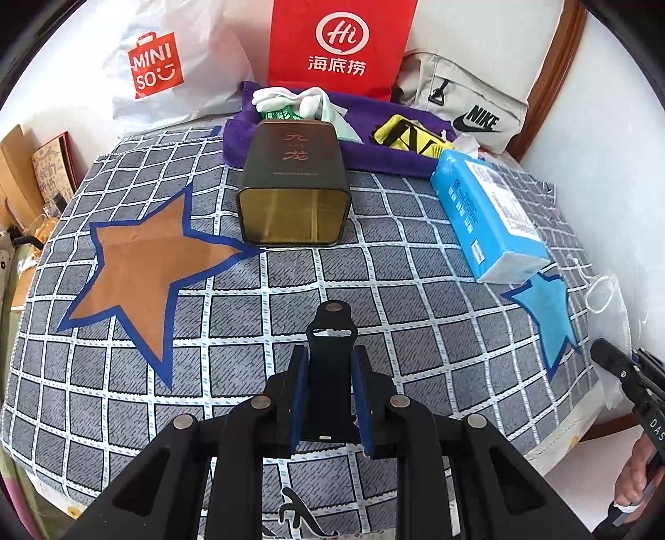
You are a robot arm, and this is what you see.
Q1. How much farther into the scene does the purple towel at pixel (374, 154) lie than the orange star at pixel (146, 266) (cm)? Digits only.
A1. 8.5

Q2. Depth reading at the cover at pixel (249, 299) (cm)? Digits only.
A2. 17.6

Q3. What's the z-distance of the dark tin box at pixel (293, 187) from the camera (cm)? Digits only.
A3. 15.7

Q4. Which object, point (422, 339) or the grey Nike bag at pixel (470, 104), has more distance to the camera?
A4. grey Nike bag at pixel (470, 104)

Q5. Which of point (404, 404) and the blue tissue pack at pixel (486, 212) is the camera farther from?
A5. blue tissue pack at pixel (486, 212)

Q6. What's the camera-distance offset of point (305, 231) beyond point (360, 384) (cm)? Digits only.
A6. 10.5

